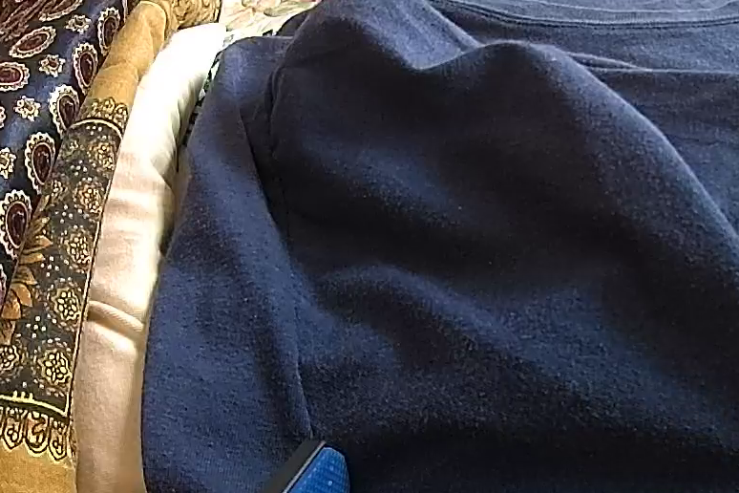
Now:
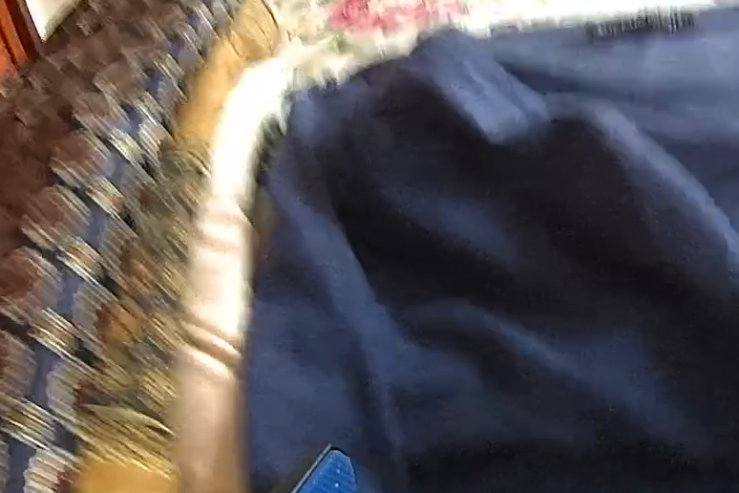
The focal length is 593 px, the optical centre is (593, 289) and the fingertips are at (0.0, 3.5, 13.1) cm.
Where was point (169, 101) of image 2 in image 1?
[80, 62]
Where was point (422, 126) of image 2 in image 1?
[350, 73]
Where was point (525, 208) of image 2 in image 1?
[463, 161]
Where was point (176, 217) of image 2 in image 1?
[85, 184]
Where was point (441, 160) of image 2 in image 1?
[371, 109]
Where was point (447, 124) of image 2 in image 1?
[377, 70]
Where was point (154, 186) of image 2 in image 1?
[59, 151]
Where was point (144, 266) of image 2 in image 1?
[47, 237]
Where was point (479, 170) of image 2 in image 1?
[413, 119]
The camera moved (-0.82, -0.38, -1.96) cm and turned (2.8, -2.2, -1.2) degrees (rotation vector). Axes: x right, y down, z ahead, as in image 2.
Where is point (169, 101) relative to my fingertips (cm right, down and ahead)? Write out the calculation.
Match in image 1: (80, 62)
Lens distortion: too large to triangulate
Estimated depth ≈ 13.3 cm
Right of the camera ≈ -12.3 cm
Down from the camera ≈ -5.5 cm
Offset = (right, down, depth) − fingertips = (-12.3, -5.5, 13.3) − (0.0, 3.5, 13.1) = (-12.3, -9.0, 0.2) cm
Would the fingertips close on that exact spot? no
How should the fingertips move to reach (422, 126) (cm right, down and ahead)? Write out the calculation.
Match in image 1: (350, 73)
Lens distortion: too large to triangulate
Estimated depth ≈ 17.1 cm
Right of the camera ≈ -5.2 cm
Down from the camera ≈ -5.0 cm
Offset = (right, down, depth) − fingertips = (-5.2, -5.0, 17.1) − (0.0, 3.5, 13.1) = (-5.2, -8.5, 4.0) cm
Would the fingertips close on that exact spot? no
